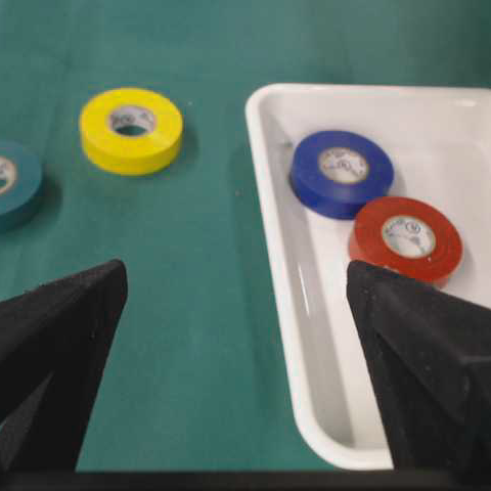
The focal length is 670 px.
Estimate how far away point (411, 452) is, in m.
0.117
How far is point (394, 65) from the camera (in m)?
0.578
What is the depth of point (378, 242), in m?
0.429
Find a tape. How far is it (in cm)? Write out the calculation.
Location: (130, 127)
Endpoints: (80, 131), (181, 131)
Size in the image = 181 - 80 = 101 px
Real size ≈ 7.0 cm
Distance = focal length * real size / size in the image = 670 * 7.0 / 101 = 46.4 cm
